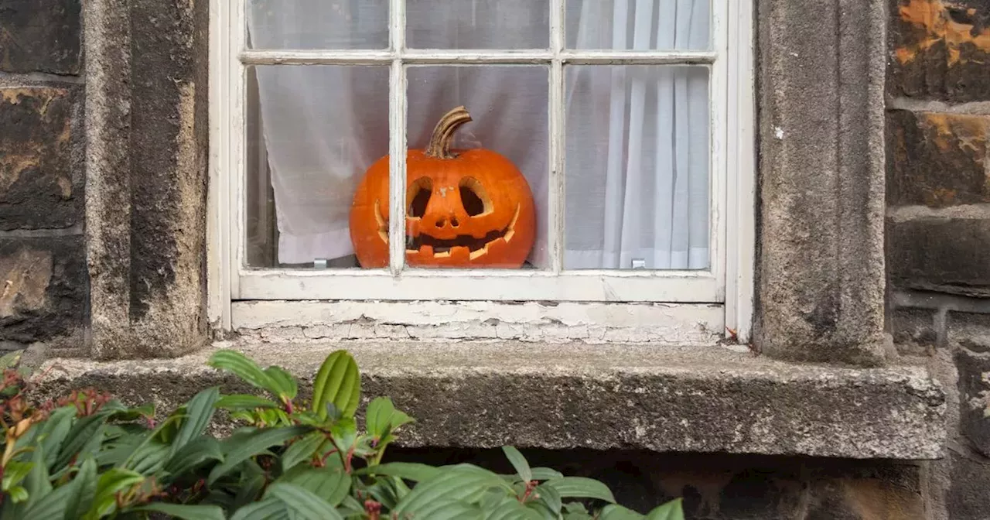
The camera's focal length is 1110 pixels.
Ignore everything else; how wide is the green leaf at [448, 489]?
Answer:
0.04 metres.
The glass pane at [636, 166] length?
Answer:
0.38 metres.
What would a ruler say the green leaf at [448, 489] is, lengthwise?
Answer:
0.14 metres.
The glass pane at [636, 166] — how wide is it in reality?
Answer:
0.27 metres.
